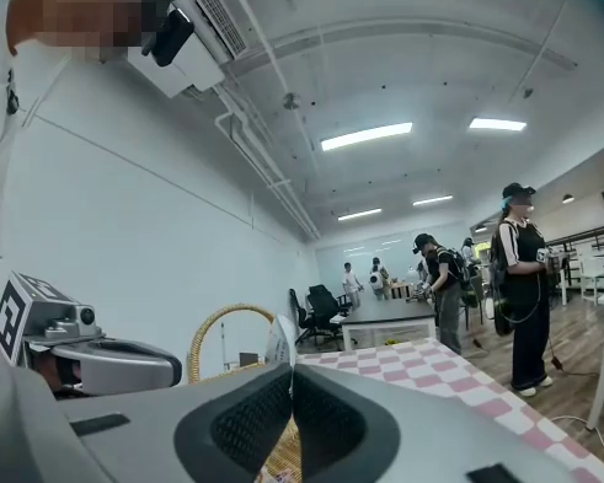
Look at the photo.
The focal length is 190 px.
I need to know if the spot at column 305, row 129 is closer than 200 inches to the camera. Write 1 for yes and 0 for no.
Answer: 1
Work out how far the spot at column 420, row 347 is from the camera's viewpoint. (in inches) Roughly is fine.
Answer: 26 inches
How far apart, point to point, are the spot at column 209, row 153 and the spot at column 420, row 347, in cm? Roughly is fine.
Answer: 257 centimeters
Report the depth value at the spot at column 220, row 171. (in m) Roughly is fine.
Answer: 2.14 meters
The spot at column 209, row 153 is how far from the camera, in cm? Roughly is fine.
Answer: 198 centimeters
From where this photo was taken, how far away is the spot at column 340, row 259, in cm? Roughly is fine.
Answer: 546 centimeters
